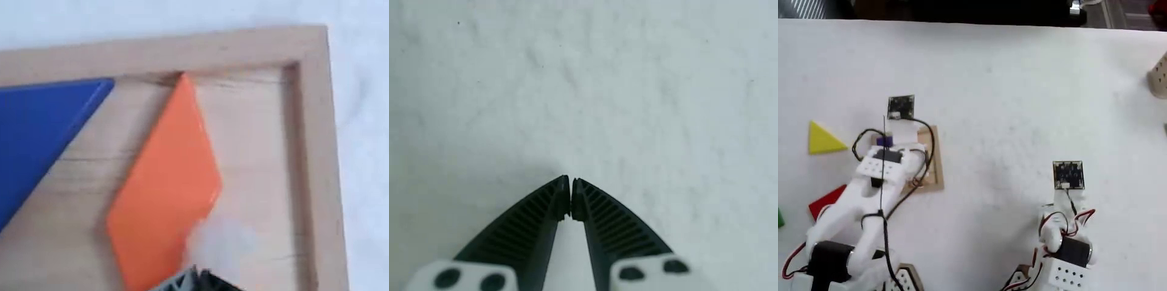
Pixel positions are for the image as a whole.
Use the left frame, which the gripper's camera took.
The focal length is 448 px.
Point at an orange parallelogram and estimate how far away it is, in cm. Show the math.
Position in the image: (161, 192)
Edge pixels: (128, 171), (208, 213)
Span in pixels = √((208 − 128)² + (213 − 171)²) = 90 px
True span ≈ 2.7 cm
Distance = focal length × true span / span in pixels = 448 × 2.7 / 90 = 13.4 cm
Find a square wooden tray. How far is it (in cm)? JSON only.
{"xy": [316, 164], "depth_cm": 13.9}
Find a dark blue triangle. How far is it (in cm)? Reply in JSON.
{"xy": [0, 150], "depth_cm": 12.5}
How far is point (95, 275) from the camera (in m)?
0.134
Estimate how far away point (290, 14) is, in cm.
14.0
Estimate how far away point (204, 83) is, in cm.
13.6
